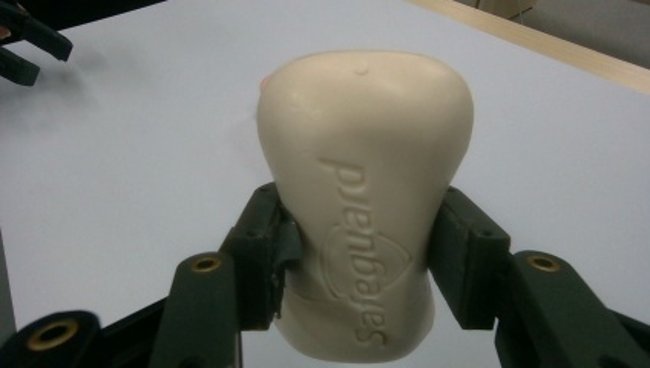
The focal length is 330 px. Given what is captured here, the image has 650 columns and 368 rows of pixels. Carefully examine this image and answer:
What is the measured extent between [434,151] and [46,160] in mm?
345

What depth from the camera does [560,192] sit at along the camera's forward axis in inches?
9.59

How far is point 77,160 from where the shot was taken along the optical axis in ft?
0.949

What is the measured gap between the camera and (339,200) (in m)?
0.078

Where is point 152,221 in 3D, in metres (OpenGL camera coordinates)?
(-0.127, -0.028, -0.245)

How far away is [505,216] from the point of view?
23.3 cm

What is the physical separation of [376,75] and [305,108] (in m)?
0.017

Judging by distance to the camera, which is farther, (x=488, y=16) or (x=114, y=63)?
(x=488, y=16)

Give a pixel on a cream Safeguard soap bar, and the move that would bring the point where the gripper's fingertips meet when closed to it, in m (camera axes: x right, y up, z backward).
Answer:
(367,190), offset (0.001, 0.005, 0.035)

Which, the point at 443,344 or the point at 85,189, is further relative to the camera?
the point at 85,189

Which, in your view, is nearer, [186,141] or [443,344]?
[443,344]

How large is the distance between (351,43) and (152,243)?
302 millimetres

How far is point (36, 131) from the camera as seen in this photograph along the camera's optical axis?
31.7 centimetres

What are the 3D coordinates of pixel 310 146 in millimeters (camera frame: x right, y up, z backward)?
(-3, 8, -75)

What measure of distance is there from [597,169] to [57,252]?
1.323 feet

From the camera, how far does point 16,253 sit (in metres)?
0.233

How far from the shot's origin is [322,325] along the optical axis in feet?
0.294

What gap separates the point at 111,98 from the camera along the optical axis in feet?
1.131
